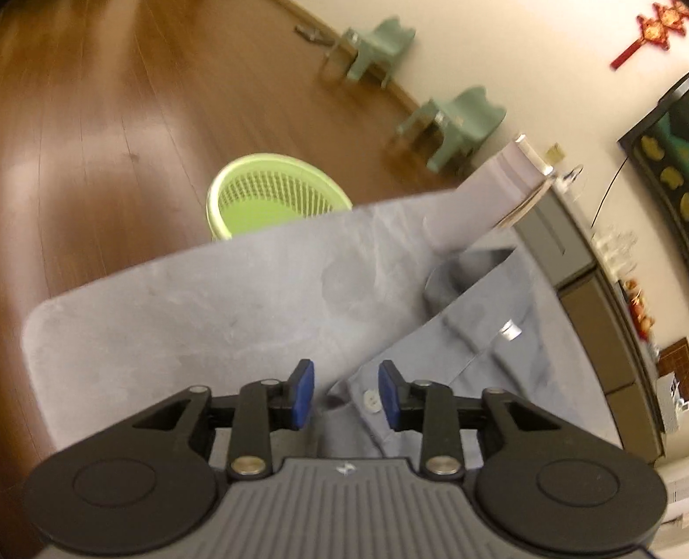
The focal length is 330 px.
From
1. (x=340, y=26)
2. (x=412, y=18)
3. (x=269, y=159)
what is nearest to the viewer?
(x=269, y=159)

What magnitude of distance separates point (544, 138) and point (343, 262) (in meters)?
1.676

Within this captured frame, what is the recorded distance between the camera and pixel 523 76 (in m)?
1.308

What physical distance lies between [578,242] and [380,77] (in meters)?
1.642

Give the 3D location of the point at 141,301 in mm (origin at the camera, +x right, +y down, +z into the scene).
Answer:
(-119, 12, 165)

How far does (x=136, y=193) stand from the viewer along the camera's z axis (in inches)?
31.00

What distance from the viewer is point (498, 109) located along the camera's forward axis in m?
1.426

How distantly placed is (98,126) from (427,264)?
118.3 cm

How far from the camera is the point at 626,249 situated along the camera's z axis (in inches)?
41.26

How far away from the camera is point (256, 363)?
7.50 inches

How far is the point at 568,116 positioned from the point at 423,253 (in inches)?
63.06

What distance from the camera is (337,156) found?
128.9 centimetres

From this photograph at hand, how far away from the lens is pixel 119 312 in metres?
0.154

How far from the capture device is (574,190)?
4.347 feet

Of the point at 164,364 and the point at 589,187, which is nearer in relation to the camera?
the point at 164,364

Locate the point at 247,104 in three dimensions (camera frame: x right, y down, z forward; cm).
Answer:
(-41.2, -74.0, 119.9)

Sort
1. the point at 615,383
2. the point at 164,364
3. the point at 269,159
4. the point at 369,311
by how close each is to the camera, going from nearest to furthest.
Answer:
the point at 164,364
the point at 369,311
the point at 269,159
the point at 615,383

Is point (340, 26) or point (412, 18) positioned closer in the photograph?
point (412, 18)

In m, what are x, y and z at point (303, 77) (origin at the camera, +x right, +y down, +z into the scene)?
(-0.230, -1.105, 1.528)

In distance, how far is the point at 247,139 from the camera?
43.37 inches

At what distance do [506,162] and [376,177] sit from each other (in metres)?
1.100

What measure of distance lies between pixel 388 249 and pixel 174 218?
2.444 feet

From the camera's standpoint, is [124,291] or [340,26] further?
[340,26]
